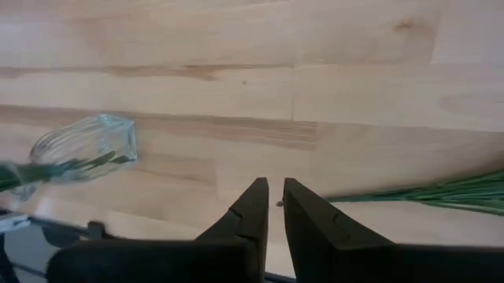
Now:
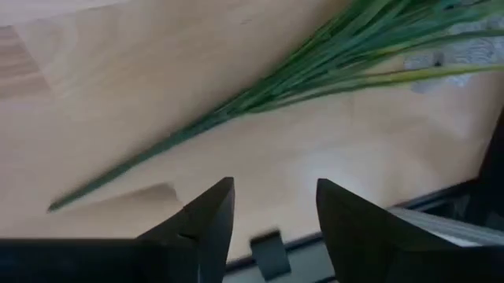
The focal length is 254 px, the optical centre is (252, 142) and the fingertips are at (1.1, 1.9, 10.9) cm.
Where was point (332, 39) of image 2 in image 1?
[503, 182]
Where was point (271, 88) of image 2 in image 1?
[442, 194]
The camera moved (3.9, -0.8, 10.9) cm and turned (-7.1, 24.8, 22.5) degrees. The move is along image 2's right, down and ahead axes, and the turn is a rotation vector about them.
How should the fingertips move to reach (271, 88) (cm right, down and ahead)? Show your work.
Same point in image 1: (442, 194)
Lens distortion: too large to triangulate
Depth ≈ 14.1 cm
Right of the camera = (x - centre x) * depth / focal length = (271 - 252) * 14.1 / 254 = 1.1 cm
Down from the camera = (y - centre y) * depth / focal length = (88 - 142) * 14.1 / 254 = -3.0 cm
From the fingertips = (right, down, depth) - fingertips = (1.1, -3.0, 14.1) - (1.1, 1.9, 10.9) = (0.0, -4.9, 3.2) cm
Between the fingers? no
